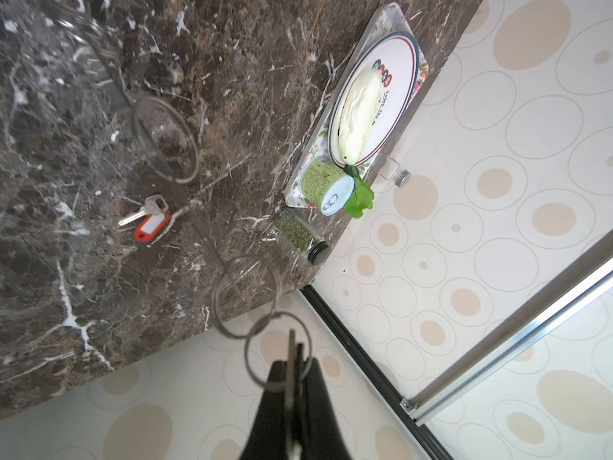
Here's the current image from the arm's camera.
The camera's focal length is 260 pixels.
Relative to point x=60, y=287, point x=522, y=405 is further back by twenty-eight centimetres.
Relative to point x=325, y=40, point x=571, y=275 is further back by eighteen centimetres.
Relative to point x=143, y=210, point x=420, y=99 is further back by twenty-eight centimetres.
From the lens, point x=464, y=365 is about sixty-one centimetres away.
